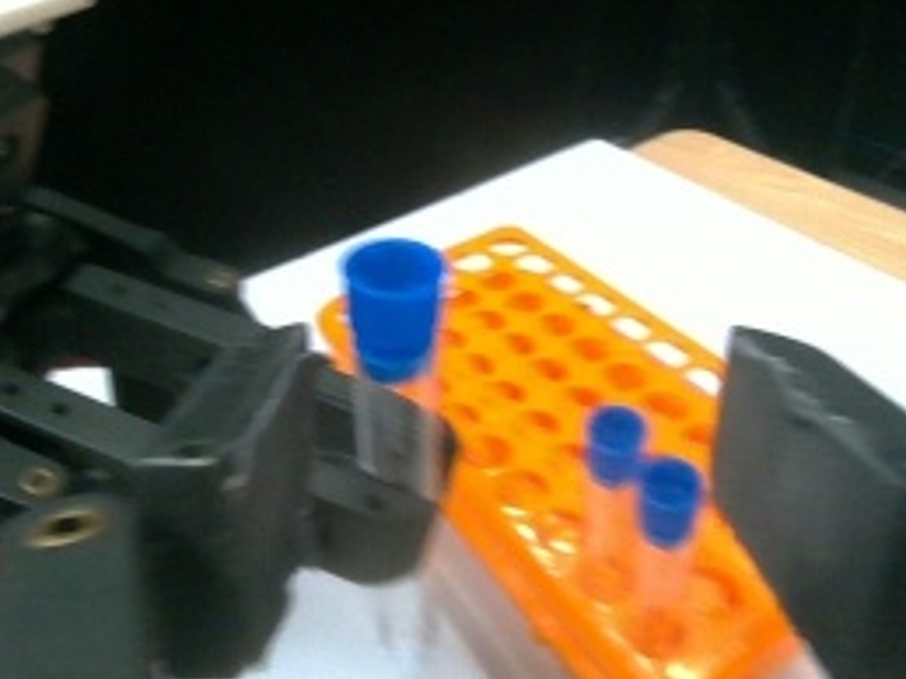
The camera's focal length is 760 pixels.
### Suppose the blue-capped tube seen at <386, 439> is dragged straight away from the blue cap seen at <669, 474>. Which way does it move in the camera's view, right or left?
left

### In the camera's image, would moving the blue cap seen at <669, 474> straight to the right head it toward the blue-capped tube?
no

